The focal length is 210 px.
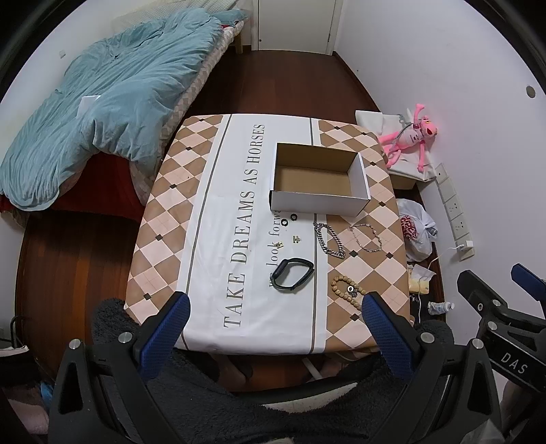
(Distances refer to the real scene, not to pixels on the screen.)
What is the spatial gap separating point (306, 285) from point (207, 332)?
0.190m

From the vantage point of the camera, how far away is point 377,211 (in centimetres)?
42.0

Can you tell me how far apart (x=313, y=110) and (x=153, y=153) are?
114.7 centimetres

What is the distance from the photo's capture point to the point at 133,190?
517mm

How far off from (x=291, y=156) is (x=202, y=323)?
367mm

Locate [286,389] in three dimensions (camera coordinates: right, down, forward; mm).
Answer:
(24, 310, 328)

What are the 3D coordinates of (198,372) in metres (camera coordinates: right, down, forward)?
(-0.131, 0.241, 0.285)

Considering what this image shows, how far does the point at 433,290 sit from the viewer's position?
2.452ft

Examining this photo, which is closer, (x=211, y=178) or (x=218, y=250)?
(x=218, y=250)

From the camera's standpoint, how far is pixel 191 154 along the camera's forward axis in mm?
463

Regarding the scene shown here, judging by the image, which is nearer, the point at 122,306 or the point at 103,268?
the point at 122,306

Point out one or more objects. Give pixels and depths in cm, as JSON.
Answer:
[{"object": "tablecloth", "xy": [218, 239], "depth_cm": 38.2}, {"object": "cardboard box", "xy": [319, 178], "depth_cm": 44.3}]

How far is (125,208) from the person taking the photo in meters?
0.587

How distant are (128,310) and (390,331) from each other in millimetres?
428

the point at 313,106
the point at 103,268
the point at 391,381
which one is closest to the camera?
the point at 391,381

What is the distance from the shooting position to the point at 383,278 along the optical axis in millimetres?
364

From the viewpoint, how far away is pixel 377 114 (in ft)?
3.002

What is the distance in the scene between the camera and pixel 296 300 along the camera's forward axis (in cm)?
34.5
